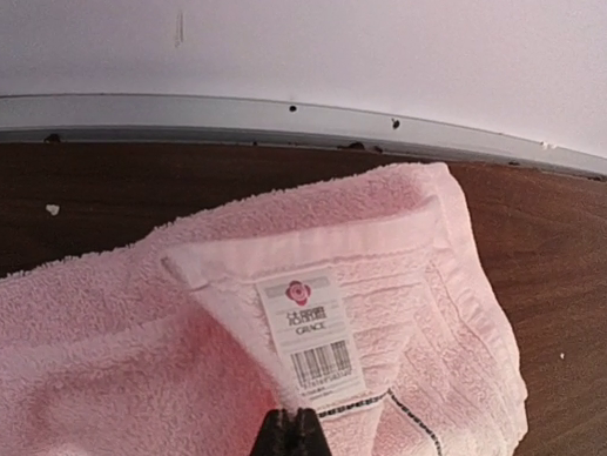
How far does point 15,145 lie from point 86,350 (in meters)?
0.111

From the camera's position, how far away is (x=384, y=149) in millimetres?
233

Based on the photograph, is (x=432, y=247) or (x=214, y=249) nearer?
(x=214, y=249)

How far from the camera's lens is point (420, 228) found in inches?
6.42

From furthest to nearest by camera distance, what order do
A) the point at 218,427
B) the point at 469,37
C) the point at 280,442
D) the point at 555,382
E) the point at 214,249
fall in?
the point at 555,382
the point at 469,37
the point at 214,249
the point at 218,427
the point at 280,442

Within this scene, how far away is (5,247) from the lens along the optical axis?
133 millimetres

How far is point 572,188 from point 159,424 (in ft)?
1.093

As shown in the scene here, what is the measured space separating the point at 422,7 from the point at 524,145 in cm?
18.1

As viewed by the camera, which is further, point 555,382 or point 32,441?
point 555,382

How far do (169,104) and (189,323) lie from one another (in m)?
0.126

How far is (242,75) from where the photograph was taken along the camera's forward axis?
19.3 centimetres

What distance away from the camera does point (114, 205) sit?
156 millimetres

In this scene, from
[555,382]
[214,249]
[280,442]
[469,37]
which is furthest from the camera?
[555,382]

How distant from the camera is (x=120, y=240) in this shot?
0.500 feet

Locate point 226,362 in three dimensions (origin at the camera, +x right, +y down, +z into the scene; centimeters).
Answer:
(-2.3, 4.0, 11.1)

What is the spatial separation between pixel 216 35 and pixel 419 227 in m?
0.124

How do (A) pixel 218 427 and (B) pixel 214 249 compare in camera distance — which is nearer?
(A) pixel 218 427

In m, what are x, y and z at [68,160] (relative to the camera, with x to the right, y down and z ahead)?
(-0.105, -0.030, 0.153)

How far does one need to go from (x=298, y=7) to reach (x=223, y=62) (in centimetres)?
5.0

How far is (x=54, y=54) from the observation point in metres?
0.148

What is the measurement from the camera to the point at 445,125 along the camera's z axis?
0.837 feet

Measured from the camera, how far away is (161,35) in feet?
0.509

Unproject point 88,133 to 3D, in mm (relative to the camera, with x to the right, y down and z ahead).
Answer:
(-107, -47, 173)
